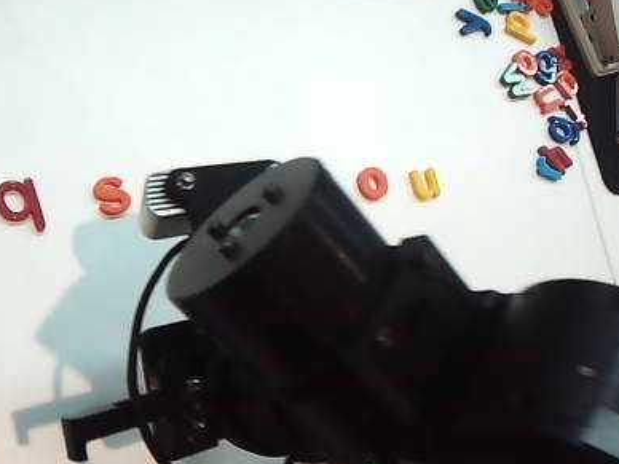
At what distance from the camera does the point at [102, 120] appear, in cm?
Looks like 46.0 cm.
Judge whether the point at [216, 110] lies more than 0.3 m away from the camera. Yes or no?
yes
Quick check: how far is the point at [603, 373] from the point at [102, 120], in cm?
Estimated: 36.5 cm.
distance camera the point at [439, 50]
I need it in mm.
610 mm from the camera.
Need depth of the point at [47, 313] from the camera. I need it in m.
Somewhere near 0.411 m.
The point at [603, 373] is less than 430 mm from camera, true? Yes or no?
yes
